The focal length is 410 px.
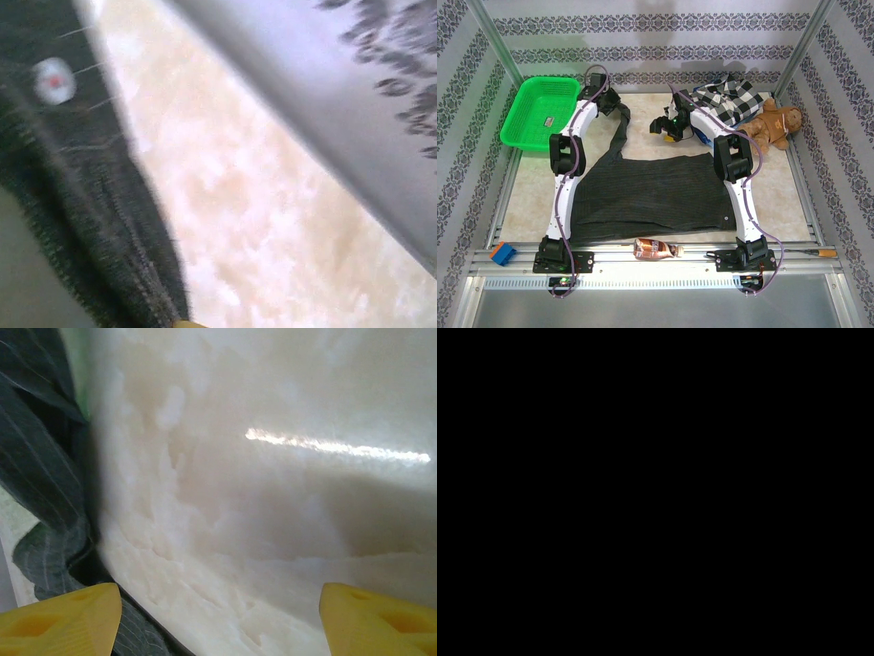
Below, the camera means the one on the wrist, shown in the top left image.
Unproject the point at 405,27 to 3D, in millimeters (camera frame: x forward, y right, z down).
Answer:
(169, 71, -51)

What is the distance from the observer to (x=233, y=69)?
0.190 meters

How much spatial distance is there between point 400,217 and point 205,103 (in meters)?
0.202

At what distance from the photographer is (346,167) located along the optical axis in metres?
0.263

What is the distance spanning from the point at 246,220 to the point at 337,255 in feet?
0.272

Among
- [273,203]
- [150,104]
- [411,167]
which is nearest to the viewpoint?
[150,104]

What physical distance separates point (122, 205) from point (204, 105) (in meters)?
0.061

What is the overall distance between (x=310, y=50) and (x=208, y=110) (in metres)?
0.055

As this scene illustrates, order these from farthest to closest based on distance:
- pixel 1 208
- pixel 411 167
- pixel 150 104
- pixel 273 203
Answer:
pixel 411 167
pixel 273 203
pixel 150 104
pixel 1 208

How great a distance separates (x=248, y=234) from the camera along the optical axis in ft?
0.639

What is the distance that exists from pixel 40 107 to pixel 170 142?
0.057m

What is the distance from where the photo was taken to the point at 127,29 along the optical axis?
5.91 inches

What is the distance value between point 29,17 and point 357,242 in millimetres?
222

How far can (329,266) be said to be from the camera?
9.53 inches

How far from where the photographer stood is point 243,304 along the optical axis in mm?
192

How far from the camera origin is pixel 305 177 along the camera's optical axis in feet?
0.740

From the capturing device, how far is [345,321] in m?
0.254

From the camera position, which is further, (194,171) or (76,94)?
(194,171)

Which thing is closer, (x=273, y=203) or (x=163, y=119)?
(x=163, y=119)

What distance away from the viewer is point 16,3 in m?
0.119

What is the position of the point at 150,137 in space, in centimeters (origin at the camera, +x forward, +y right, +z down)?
(15.7, -2.6, -1.0)

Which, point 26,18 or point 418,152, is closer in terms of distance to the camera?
point 26,18

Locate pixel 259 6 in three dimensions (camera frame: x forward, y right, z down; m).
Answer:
(0.177, 0.016, -0.065)
